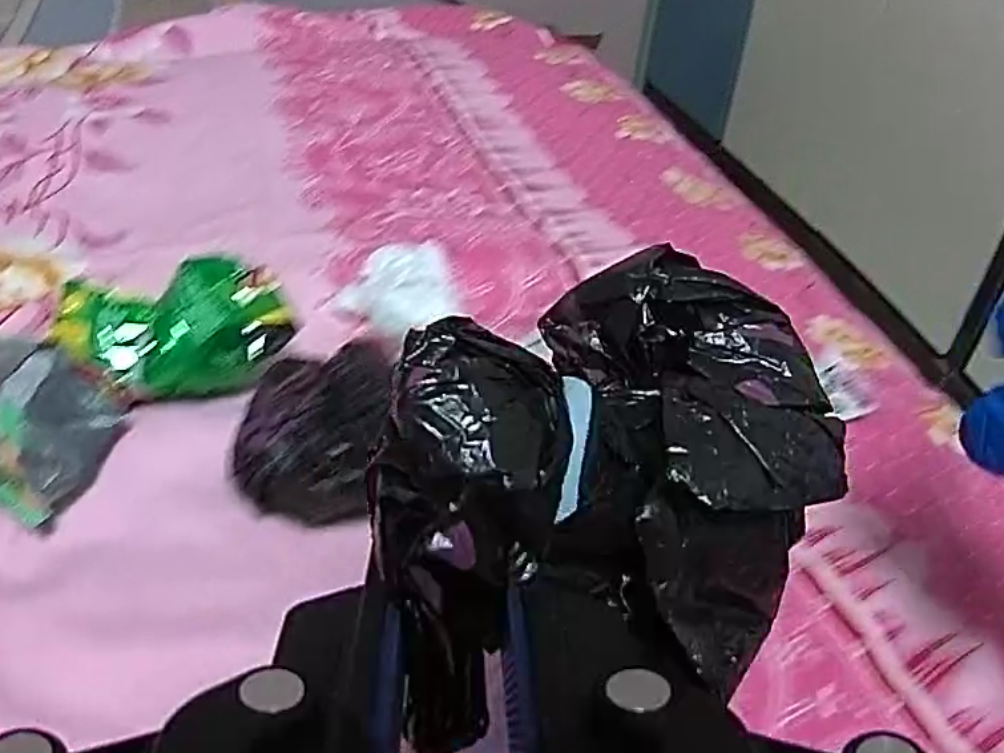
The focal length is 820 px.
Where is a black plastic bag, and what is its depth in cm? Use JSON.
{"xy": [307, 437], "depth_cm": 27.1}
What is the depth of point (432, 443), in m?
0.112
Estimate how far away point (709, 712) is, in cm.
7.1
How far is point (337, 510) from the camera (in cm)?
28.1
